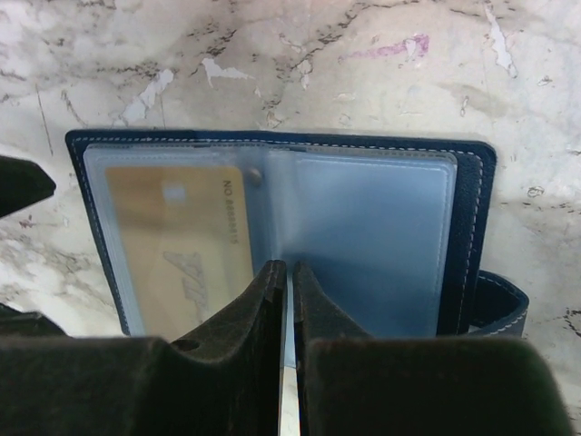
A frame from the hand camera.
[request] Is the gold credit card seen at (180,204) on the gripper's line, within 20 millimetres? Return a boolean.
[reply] False
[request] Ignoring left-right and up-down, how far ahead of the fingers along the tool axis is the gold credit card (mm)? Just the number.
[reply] 17
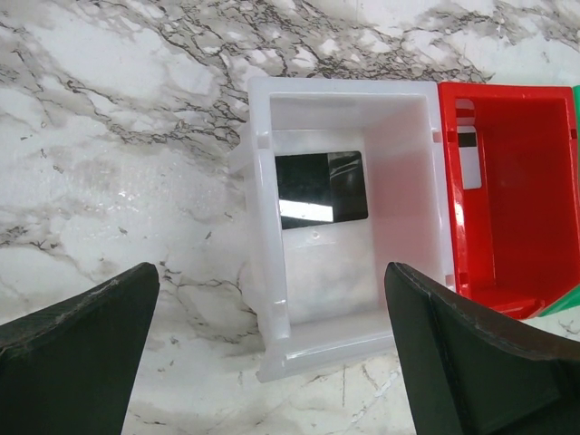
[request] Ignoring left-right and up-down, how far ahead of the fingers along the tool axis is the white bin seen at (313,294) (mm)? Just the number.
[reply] 67
